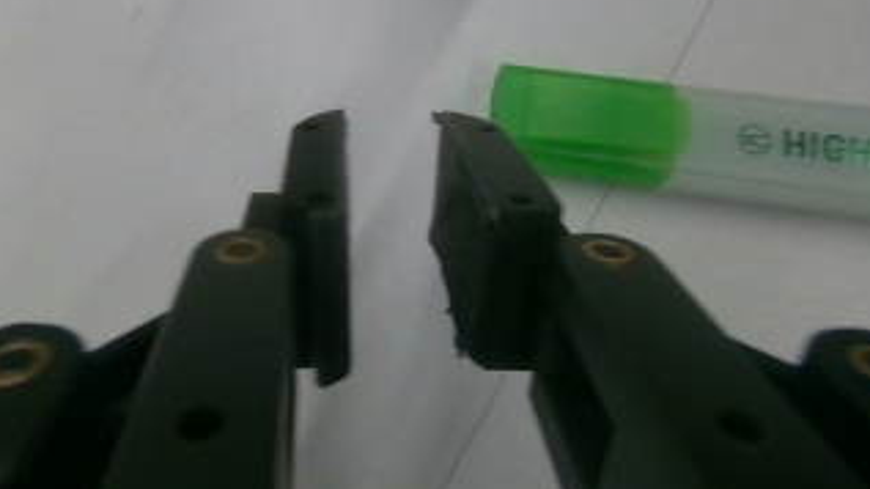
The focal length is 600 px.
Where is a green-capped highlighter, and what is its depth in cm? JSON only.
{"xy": [742, 146], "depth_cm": 13.0}
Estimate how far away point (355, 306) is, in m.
0.137
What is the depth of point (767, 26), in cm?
15.2
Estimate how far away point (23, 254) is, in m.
0.141
